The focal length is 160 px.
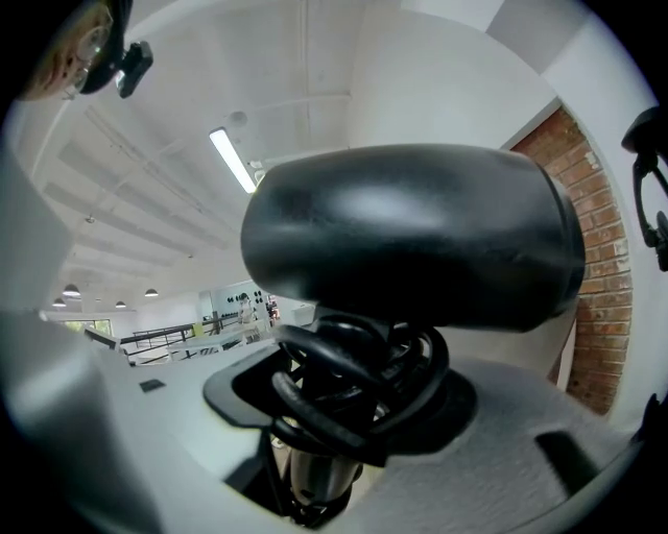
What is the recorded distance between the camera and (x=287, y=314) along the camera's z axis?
5.005 meters

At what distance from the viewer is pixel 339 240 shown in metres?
0.062

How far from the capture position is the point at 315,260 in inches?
2.68

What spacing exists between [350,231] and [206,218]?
14.919 ft

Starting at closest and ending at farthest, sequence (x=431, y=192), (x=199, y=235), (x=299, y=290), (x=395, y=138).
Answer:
(x=431, y=192) → (x=299, y=290) → (x=395, y=138) → (x=199, y=235)

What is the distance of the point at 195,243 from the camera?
148.02 inches

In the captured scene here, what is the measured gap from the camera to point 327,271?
2.68 inches

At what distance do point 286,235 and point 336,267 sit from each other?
0.029m

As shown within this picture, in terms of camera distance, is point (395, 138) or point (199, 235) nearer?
point (395, 138)

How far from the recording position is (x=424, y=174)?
0.051 meters

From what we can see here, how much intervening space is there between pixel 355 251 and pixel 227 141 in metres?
2.166

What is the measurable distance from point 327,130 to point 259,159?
1.018 metres

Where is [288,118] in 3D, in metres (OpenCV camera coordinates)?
(-0.577, -1.808, 1.531)

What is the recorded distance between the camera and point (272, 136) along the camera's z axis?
1730 mm

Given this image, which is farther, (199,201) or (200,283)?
(200,283)

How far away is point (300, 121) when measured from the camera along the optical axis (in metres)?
1.624

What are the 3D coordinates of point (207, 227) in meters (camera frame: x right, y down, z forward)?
(-3.436, -0.909, 3.522)
